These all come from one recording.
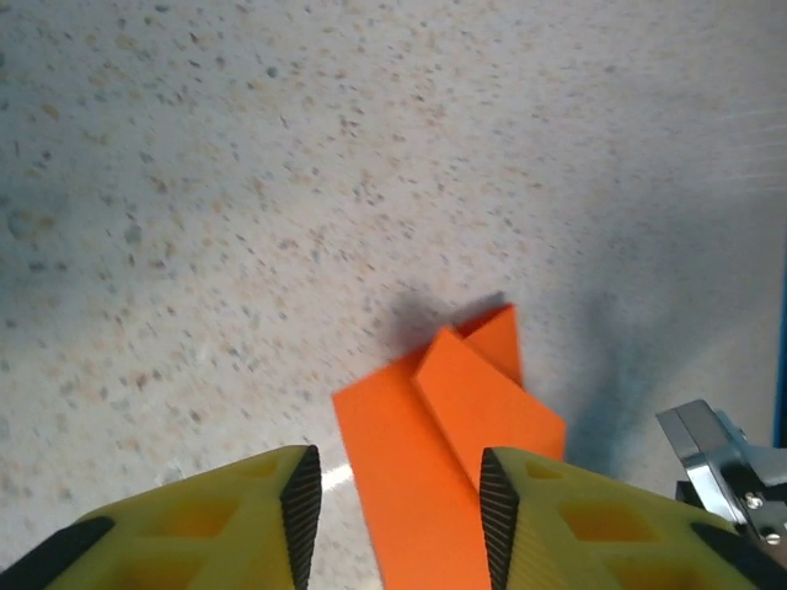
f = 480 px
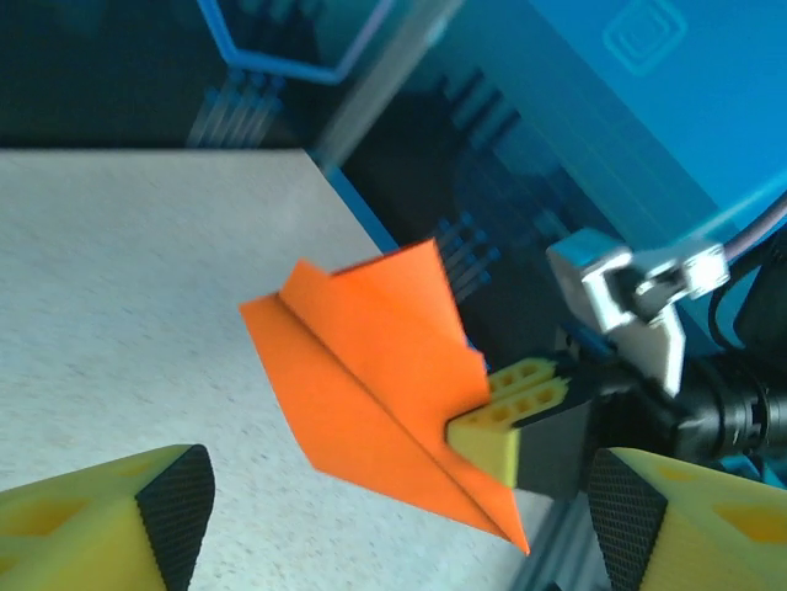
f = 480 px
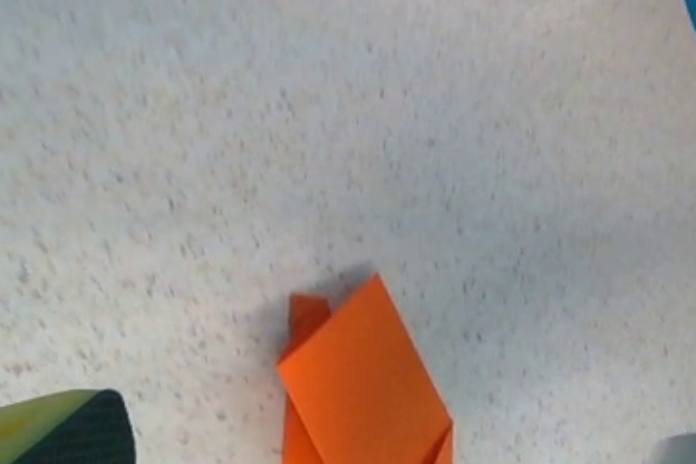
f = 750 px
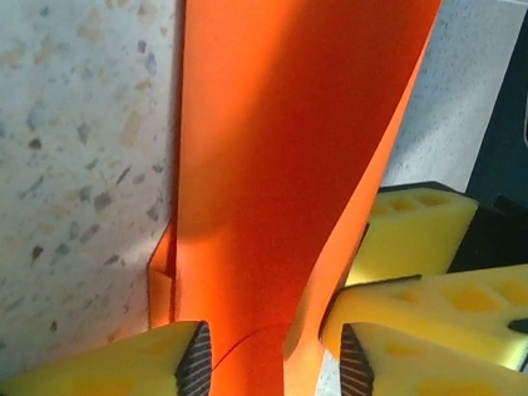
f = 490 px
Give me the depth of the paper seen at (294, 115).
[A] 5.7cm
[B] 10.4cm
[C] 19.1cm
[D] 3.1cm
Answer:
B
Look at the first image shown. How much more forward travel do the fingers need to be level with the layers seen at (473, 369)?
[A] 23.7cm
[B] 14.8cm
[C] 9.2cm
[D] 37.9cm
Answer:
C
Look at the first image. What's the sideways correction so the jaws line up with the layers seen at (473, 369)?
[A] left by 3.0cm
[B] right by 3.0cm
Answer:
B
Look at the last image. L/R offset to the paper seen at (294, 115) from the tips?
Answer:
Right by 0.4cm.
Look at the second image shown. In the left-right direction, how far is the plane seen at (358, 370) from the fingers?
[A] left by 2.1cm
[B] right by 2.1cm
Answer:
A
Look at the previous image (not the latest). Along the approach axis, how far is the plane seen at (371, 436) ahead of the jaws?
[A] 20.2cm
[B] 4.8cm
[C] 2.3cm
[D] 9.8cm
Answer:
A
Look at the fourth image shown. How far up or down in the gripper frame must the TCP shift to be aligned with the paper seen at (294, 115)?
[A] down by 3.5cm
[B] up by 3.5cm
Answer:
B
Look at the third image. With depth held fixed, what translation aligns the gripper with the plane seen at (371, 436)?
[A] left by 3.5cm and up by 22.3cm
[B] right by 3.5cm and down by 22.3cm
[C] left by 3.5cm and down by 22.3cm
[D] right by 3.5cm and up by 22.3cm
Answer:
C
